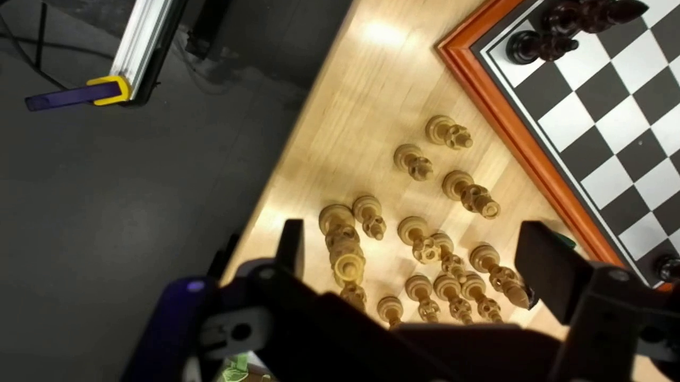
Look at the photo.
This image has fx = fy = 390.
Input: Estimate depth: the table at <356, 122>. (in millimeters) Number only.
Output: 365
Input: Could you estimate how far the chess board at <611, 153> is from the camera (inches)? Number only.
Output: 14.6
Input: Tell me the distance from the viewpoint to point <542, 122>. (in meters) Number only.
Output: 0.356
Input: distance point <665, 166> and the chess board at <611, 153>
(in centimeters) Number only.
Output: 6.0
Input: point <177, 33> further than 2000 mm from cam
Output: nope
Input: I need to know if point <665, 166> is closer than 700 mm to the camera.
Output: yep
